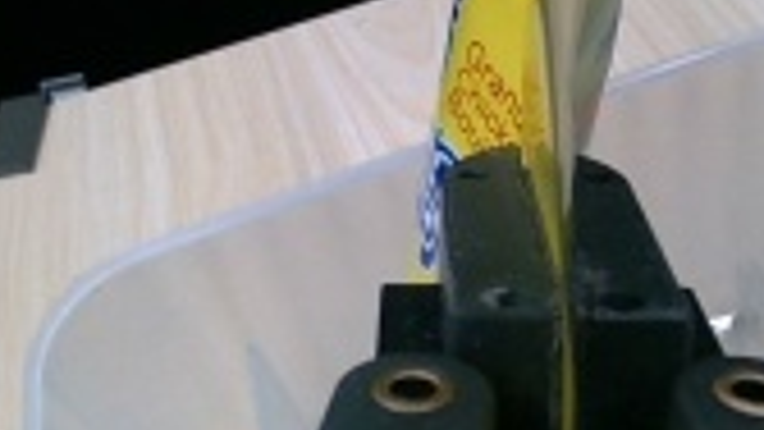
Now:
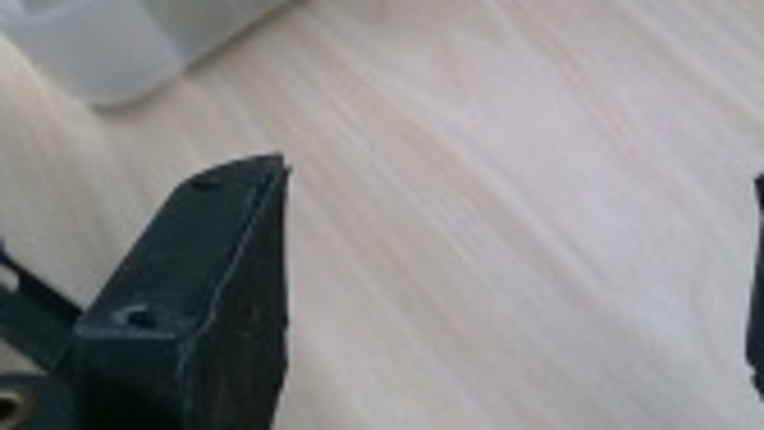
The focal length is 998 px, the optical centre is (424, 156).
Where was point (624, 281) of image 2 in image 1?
out of view
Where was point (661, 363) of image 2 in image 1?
out of view
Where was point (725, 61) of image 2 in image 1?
out of view
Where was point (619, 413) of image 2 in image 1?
out of view
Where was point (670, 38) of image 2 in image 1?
out of view
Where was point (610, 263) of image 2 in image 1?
out of view
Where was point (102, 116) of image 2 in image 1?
out of view
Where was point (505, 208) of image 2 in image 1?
out of view
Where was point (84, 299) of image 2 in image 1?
out of view
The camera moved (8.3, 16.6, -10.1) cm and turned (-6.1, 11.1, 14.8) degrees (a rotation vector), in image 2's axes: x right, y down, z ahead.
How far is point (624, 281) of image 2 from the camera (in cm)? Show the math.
Same point in image 1: out of view, so can't triangulate
Depth by eye: about 23.8 cm
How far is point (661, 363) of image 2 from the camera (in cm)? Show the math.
Same point in image 1: out of view, so can't triangulate
Depth by eye: about 22.4 cm
